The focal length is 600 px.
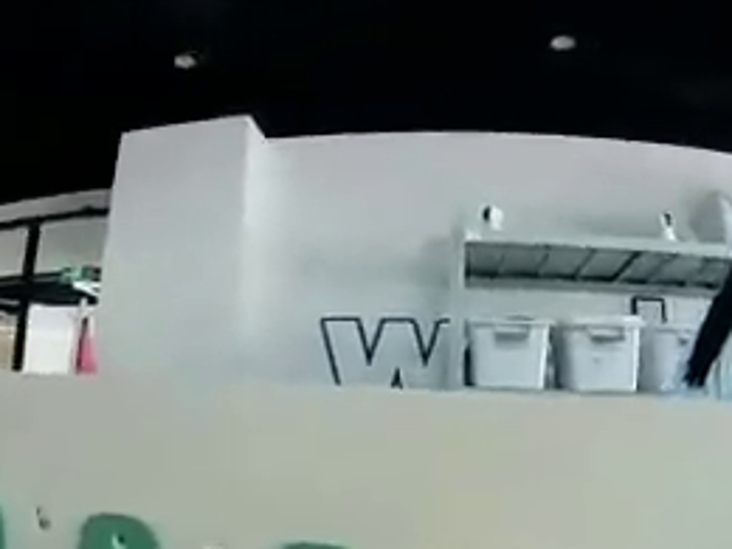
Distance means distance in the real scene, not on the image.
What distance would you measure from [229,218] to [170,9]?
1.017m

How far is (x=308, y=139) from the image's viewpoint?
300.2cm

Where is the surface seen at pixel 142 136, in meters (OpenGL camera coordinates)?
(-1.150, 0.765, -2.940)

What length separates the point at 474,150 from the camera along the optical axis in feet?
9.193

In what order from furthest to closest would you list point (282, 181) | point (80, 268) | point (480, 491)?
1. point (80, 268)
2. point (282, 181)
3. point (480, 491)

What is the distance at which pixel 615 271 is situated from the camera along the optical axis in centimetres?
241.0

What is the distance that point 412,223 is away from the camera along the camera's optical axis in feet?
9.046

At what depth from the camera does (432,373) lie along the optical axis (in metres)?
2.556

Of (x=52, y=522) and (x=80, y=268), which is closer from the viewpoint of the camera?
(x=52, y=522)

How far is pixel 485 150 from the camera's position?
2.792 meters

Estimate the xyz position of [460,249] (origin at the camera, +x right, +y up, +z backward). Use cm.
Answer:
(33.5, 9.5, -210.2)

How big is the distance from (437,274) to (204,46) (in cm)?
149.7

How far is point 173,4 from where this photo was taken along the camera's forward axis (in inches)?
91.20

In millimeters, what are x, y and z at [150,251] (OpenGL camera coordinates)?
(-1021, 129, -2725)

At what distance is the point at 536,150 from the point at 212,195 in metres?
1.551

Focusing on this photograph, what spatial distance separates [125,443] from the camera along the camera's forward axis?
133 millimetres

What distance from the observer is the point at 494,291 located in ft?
8.674

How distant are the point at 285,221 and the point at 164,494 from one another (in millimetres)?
2797

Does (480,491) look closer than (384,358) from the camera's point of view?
Yes

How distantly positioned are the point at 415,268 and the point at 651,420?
258.5 centimetres

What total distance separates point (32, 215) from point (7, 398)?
3994mm

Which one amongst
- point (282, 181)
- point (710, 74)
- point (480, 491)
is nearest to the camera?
point (480, 491)

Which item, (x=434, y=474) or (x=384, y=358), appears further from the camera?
(x=384, y=358)
